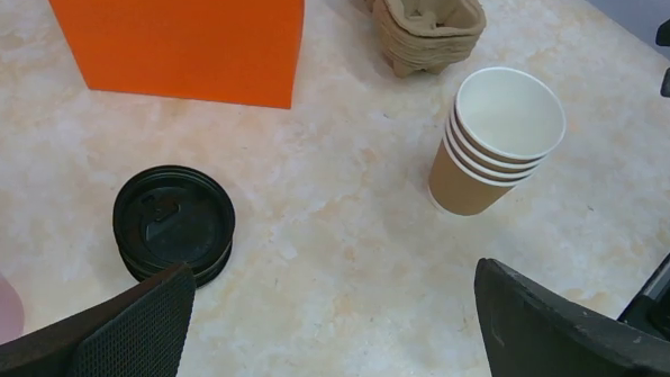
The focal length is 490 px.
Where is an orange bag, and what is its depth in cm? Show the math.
Position in the image: (175, 11)
Edges: (60, 23), (302, 23)
Apparent size = 302 − 60 = 242 px
Actual size ≈ 21.5 cm
Distance = focal length × actual size ÷ apparent size = 490 × 21.5 ÷ 242 = 43.5 cm
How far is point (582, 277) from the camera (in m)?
0.469
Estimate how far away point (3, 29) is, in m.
0.523
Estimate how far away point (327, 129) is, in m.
0.513
